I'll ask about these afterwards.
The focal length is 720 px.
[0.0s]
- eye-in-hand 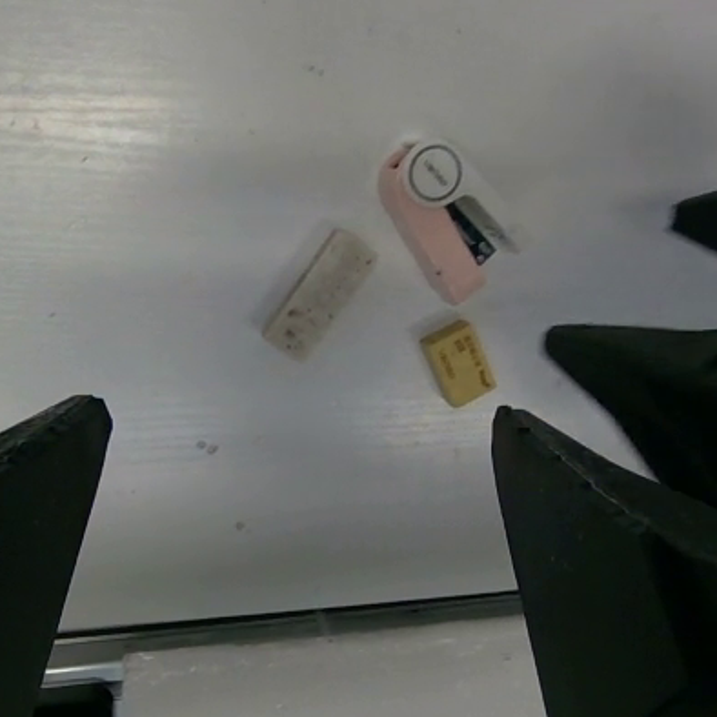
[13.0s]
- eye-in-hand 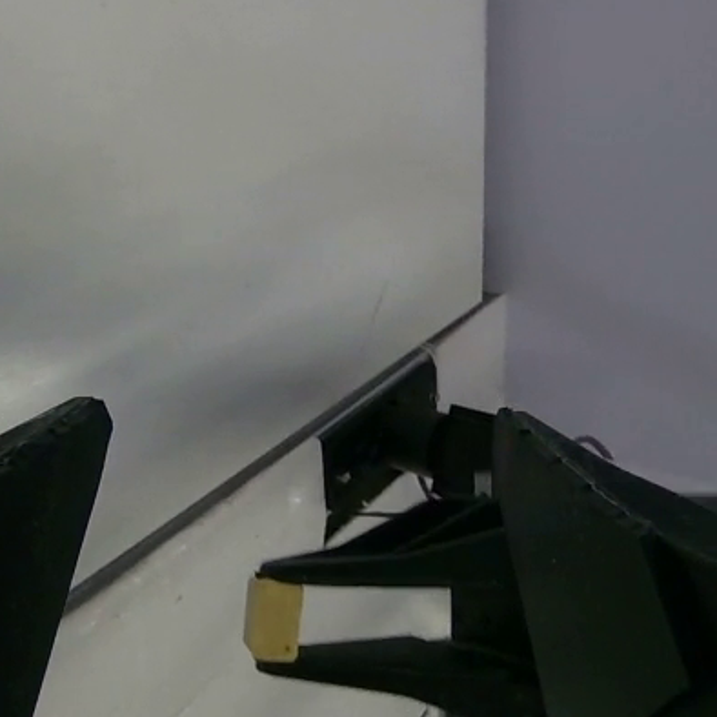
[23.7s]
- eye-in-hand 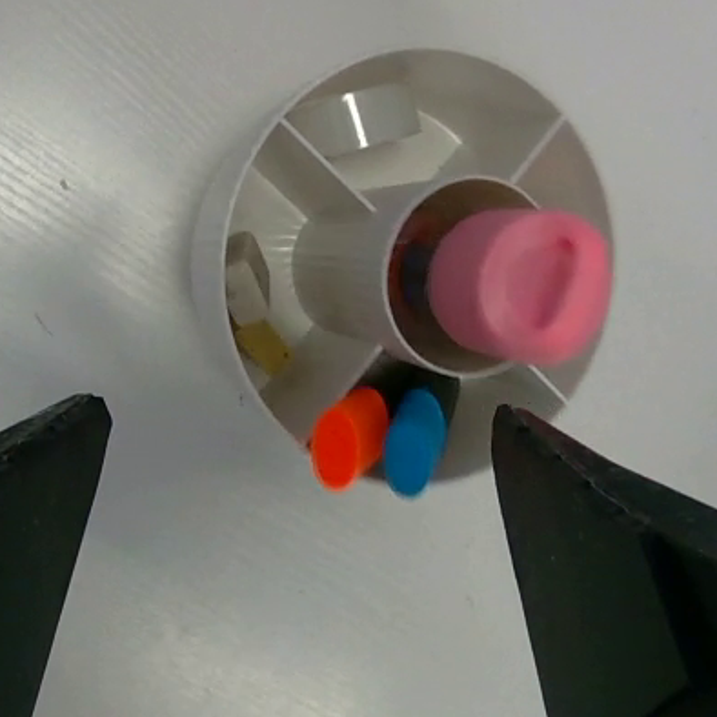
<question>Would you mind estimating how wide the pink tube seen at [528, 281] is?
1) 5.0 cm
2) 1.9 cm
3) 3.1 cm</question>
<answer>1)</answer>
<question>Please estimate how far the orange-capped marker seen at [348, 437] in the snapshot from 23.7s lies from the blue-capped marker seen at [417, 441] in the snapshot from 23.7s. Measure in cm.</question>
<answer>2.4 cm</answer>
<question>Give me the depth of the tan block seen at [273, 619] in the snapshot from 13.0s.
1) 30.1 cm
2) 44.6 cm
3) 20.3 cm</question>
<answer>3)</answer>
